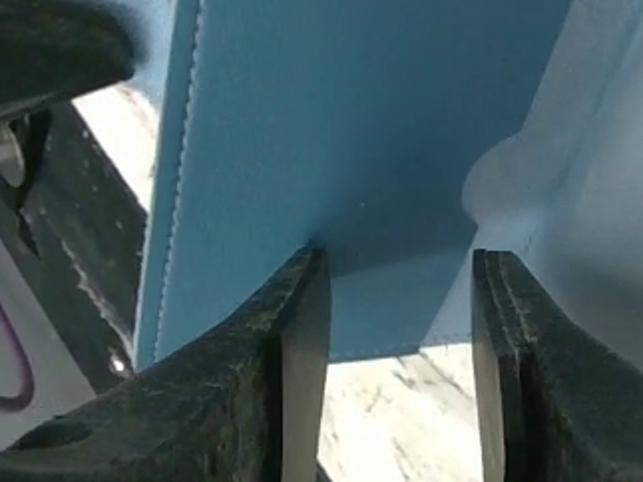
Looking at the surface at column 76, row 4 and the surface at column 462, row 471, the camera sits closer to the surface at column 76, row 4.
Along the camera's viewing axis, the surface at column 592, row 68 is 134 millimeters out.
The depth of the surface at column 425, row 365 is 221 millimeters.
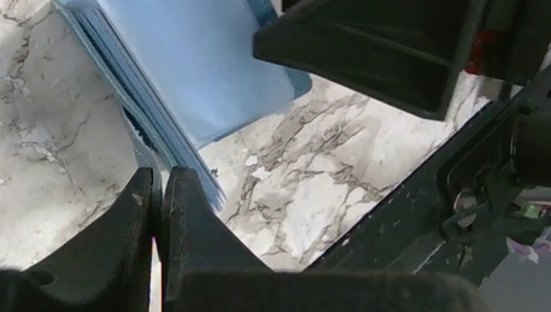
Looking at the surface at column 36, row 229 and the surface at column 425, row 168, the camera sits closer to the surface at column 36, row 229.
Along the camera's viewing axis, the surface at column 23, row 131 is 216 millimeters out.
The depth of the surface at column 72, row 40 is 224 millimeters.
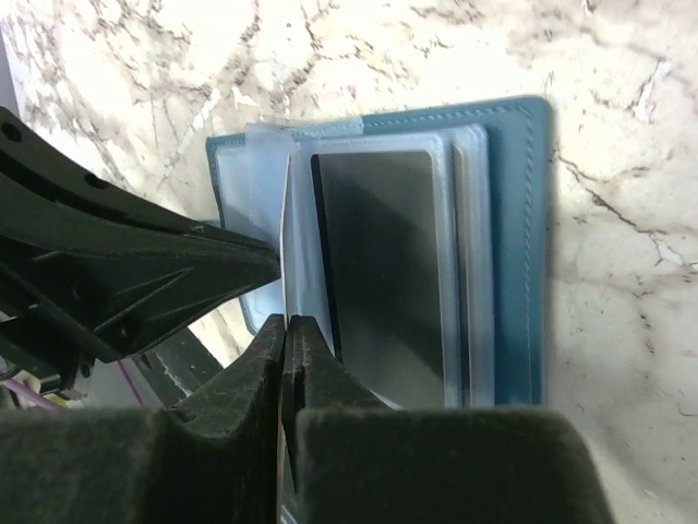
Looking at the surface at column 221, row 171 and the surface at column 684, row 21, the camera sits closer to the surface at column 684, row 21.
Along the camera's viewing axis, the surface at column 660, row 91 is 99 millimeters out.
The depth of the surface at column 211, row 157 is 235 millimeters.
